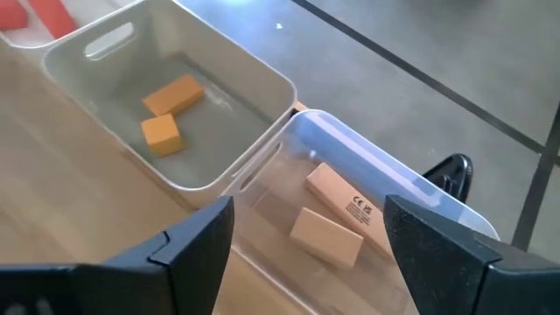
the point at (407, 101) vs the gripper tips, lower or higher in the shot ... higher
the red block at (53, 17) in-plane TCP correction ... left: 289 millimeters / up: 96 millimeters
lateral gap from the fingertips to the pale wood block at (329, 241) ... right: 29 millimeters
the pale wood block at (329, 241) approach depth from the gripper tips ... 115 millimeters
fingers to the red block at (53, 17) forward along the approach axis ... 280 millimeters
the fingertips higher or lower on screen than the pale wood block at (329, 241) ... higher
